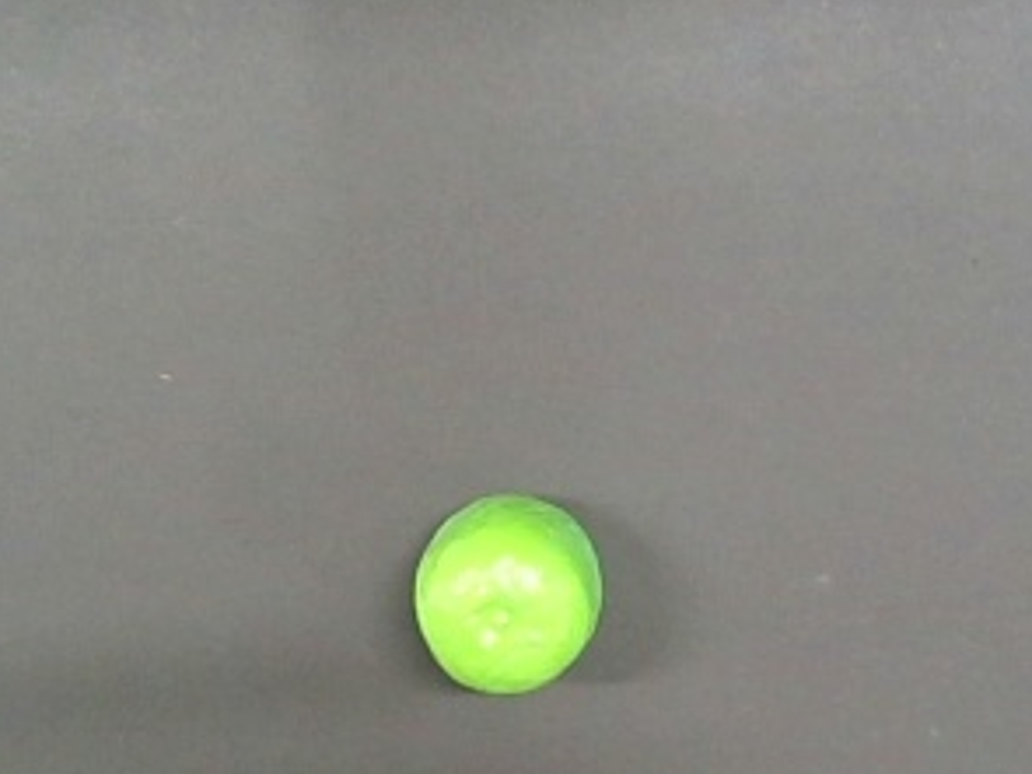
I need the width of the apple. roughly 75 millimetres
